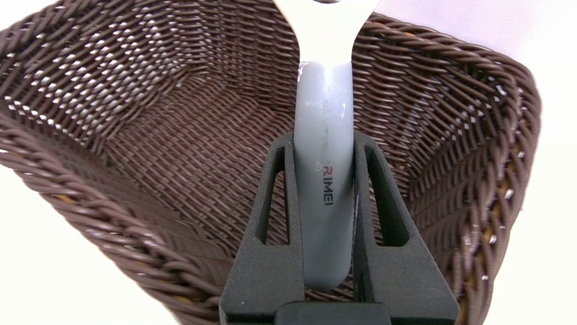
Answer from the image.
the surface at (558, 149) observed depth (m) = 0.281
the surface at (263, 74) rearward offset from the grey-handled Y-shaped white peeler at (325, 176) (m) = 0.173
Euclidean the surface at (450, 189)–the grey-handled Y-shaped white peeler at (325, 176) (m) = 0.094
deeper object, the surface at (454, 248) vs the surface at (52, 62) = surface at (52, 62)
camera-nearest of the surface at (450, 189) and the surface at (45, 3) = surface at (450, 189)
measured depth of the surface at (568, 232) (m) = 0.238
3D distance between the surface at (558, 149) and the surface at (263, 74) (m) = 0.268
